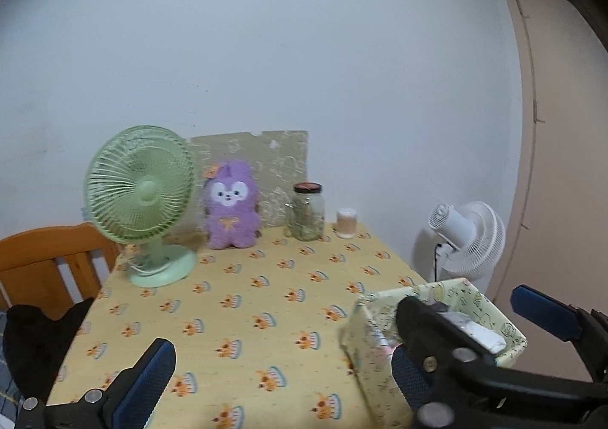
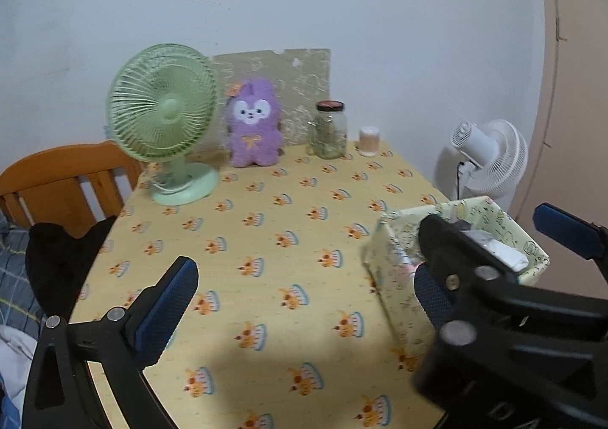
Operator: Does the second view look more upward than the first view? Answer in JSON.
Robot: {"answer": "no"}
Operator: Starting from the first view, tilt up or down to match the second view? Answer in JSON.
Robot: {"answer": "down"}
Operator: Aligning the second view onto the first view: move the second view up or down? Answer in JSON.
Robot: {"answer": "down"}
